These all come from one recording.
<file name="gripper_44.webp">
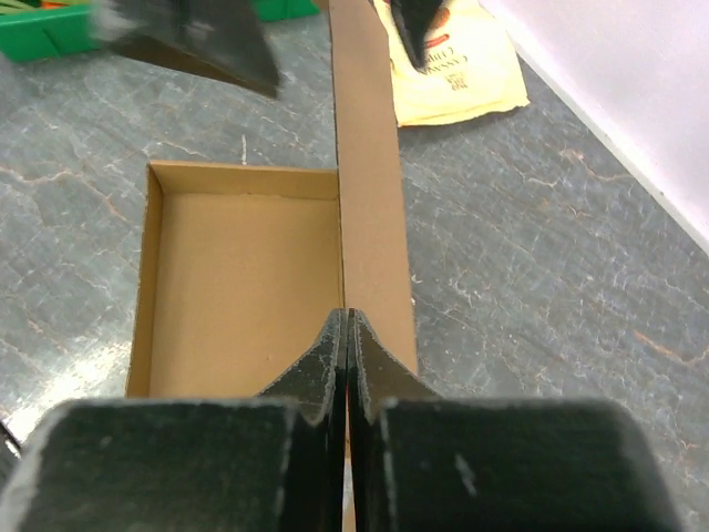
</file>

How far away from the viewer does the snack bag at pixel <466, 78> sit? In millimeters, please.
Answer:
It's 513 millimetres away.
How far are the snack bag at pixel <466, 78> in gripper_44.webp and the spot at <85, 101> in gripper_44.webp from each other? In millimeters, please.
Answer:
I'd say 422 millimetres.
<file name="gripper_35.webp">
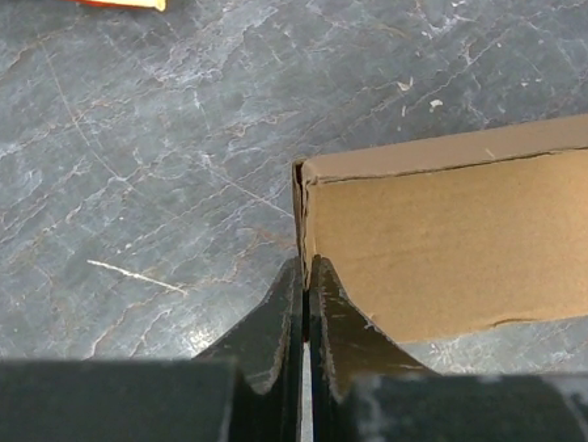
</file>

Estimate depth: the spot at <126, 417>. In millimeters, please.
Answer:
Around 33 millimetres.
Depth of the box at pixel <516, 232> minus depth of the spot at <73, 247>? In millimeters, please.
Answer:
Depth difference is -179 millimetres.
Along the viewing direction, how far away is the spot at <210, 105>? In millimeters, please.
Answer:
Close to 352 millimetres.
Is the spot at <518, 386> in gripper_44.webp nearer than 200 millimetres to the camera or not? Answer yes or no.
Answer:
no
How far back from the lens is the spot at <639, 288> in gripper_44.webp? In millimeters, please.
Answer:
Estimated at 524 millimetres.
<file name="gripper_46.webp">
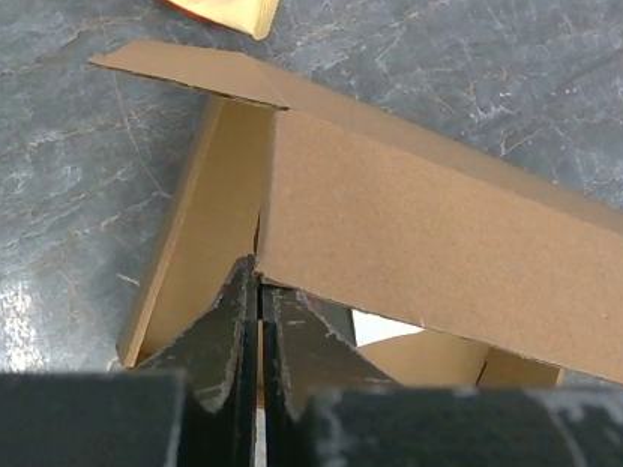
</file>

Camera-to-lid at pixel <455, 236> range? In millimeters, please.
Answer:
I'd estimate 145 millimetres.
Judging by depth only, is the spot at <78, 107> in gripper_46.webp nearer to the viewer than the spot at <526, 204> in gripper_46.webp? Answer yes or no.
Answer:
no
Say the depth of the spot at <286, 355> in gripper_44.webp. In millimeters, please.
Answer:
It's about 420 millimetres away.
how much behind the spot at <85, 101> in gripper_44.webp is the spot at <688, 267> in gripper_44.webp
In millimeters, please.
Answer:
102 millimetres, approximately.
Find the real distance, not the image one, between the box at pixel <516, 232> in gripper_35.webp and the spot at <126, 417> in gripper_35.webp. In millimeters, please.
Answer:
That's roughly 155 millimetres.
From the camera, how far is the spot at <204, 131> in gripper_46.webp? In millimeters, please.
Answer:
Roughly 351 millimetres from the viewpoint.
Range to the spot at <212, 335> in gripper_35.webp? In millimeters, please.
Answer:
I'd estimate 335 millimetres.
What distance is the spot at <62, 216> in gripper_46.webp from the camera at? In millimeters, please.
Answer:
Somewhere near 349 millimetres.
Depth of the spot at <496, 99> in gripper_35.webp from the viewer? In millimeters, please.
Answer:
That's 348 millimetres.
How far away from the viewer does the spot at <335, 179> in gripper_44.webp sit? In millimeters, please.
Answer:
Around 430 millimetres.
